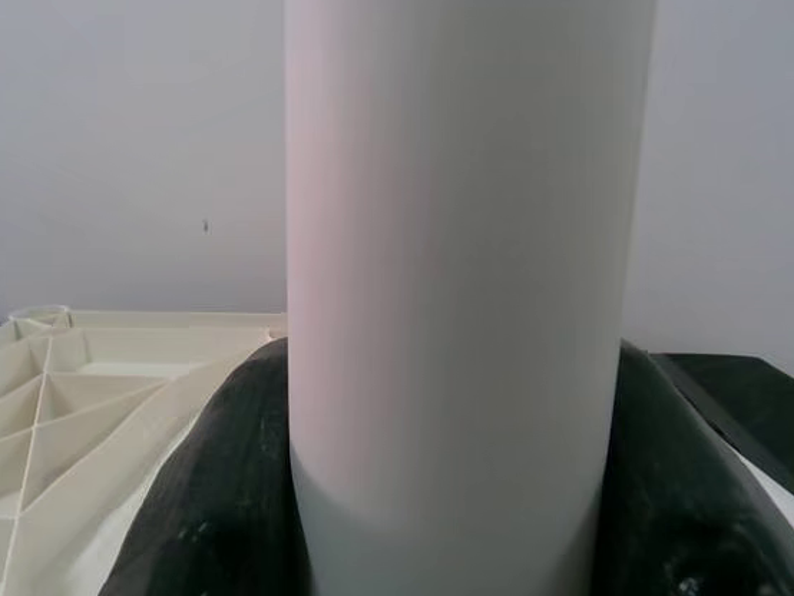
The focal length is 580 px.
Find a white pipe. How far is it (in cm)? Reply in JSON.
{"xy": [466, 90], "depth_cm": 5.4}
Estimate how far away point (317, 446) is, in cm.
6.2
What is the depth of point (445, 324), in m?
0.056
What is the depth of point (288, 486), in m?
0.065
